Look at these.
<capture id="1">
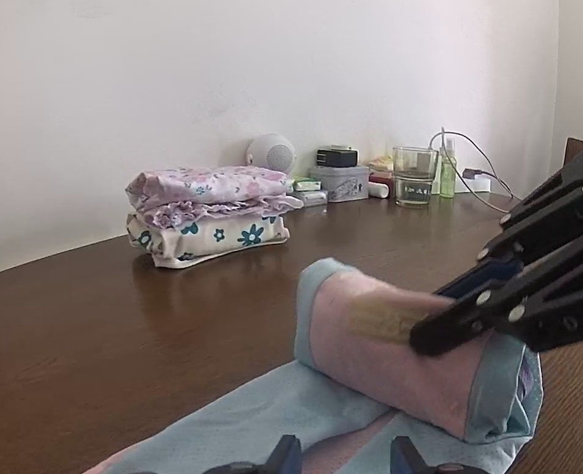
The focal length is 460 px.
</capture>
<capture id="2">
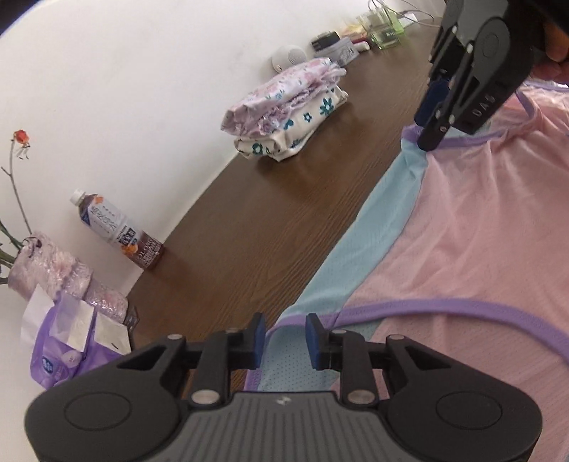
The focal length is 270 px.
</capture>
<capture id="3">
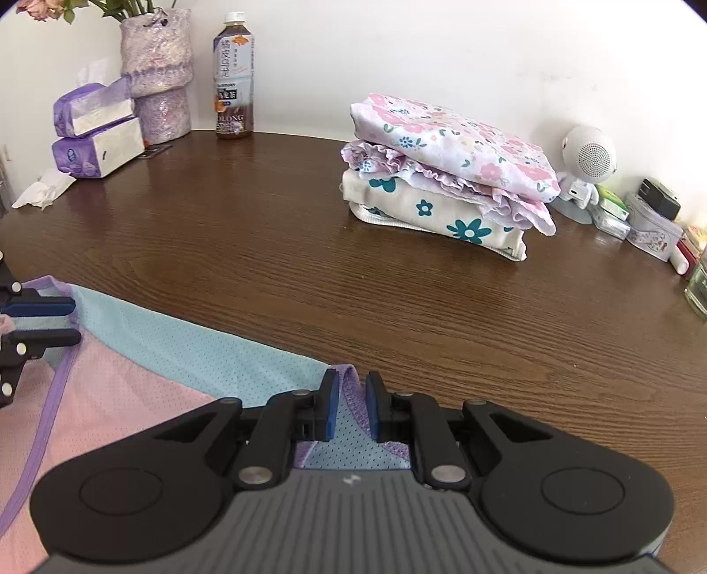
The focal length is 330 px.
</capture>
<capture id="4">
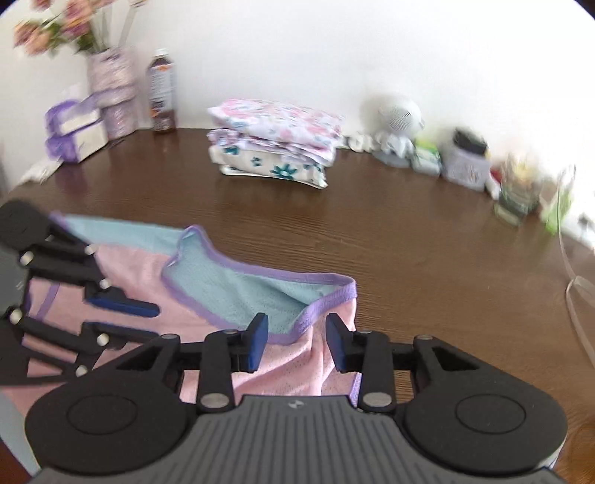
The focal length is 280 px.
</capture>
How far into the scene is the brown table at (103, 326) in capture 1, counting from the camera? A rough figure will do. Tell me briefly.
The brown table at (103, 326) in capture 1 sits about 15 inches away.
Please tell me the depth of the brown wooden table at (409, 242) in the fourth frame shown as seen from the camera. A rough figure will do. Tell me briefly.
The brown wooden table at (409, 242) in the fourth frame shown sits about 12 inches away.
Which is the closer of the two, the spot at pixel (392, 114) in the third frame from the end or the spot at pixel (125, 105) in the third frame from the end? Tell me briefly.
Looks like the spot at pixel (392, 114) in the third frame from the end.
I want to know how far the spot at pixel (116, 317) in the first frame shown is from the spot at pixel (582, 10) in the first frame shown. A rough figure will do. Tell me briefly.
It's about 71 inches.
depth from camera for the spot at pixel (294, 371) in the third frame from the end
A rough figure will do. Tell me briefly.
Around 7 inches.
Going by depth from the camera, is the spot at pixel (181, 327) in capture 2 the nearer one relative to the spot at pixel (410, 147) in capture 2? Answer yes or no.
no
